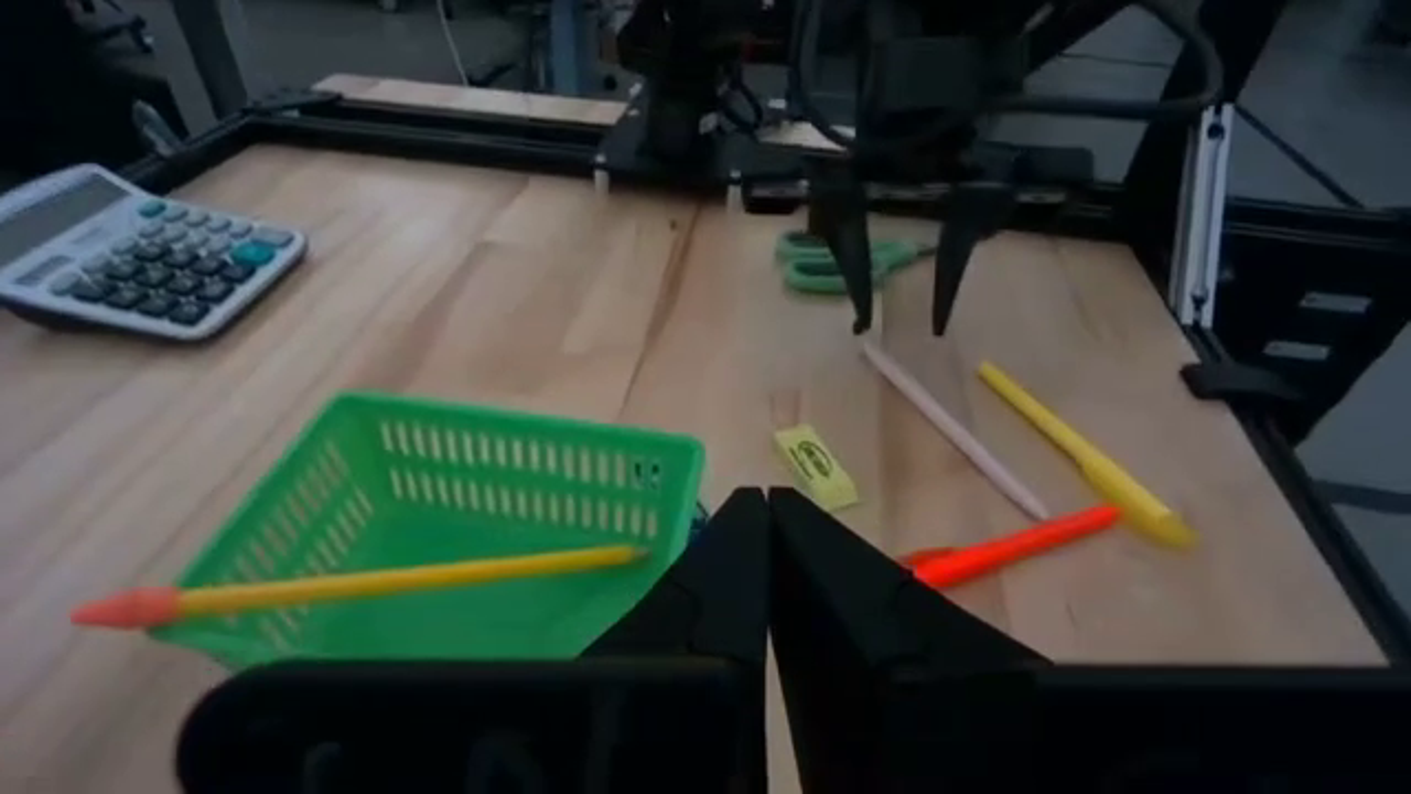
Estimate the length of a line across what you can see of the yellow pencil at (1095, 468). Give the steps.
Physical span ≈ 13.2 cm
Endpoints: (980, 370), (1186, 546)
Apparent span = √((1186 − 980)² + (546 − 370)²) = 271 px
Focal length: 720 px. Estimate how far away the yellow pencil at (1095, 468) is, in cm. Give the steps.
Distance = focal length × physical span / apparent span = 720 × 13.2 / 271 = 35.1 cm
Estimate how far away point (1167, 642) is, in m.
0.280
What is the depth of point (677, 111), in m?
0.542
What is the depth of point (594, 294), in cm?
44.8
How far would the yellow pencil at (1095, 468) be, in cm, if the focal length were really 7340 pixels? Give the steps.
Distance = focal length × physical span / apparent span = 7340 × 13.2 / 271 = 357.5 cm
